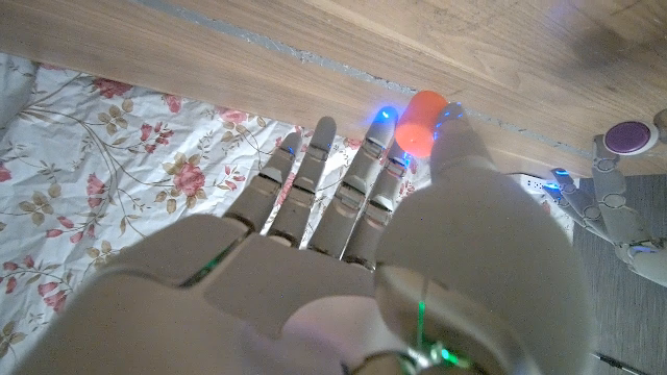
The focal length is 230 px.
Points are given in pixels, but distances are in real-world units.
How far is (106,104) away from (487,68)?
0.61 m

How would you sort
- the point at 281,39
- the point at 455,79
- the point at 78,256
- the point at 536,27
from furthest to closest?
the point at 78,256 > the point at 455,79 > the point at 281,39 > the point at 536,27

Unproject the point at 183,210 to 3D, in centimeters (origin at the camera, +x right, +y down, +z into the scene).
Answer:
(-30.5, 2.8, 46.5)

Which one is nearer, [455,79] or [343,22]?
[343,22]

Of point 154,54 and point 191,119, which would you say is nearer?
point 154,54

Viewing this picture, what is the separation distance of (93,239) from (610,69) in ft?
2.52

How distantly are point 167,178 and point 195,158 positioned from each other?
0.201ft

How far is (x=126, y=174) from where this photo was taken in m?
0.43

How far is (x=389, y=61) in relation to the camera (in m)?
0.28

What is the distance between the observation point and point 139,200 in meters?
0.44

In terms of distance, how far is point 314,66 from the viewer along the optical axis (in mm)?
302

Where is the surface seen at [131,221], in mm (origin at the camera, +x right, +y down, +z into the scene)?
(-384, 44, 437)

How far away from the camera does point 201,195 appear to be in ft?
1.56

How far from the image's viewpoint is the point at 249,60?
0.31 metres

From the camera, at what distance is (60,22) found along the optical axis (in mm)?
272

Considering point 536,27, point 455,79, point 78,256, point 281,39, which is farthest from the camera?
point 78,256

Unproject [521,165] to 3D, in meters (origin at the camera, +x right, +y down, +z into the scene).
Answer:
(0.507, -0.078, 0.642)

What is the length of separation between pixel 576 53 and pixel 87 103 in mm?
706

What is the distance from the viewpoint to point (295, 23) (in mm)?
233

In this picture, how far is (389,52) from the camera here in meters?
0.26

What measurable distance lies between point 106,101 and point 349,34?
46.9 cm

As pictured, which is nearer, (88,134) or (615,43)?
(615,43)

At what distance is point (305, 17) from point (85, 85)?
461 millimetres
